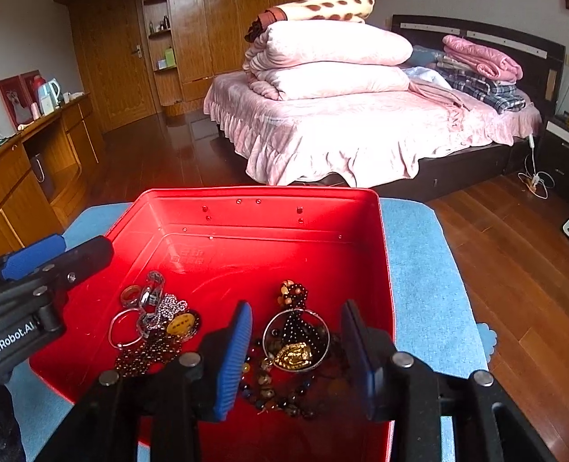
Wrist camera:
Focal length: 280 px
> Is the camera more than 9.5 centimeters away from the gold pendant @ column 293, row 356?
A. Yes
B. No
A. Yes
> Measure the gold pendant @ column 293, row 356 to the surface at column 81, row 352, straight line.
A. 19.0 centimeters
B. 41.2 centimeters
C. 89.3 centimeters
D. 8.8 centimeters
A. 19.0 centimeters
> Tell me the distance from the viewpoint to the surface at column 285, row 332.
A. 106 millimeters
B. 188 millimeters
B. 188 millimeters
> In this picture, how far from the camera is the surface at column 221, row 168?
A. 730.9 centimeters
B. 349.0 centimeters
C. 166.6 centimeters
C. 166.6 centimeters
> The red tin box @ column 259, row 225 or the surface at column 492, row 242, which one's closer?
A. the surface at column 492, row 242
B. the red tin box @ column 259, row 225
B. the red tin box @ column 259, row 225
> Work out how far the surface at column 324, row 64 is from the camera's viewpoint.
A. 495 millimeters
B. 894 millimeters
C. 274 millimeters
B. 894 millimeters
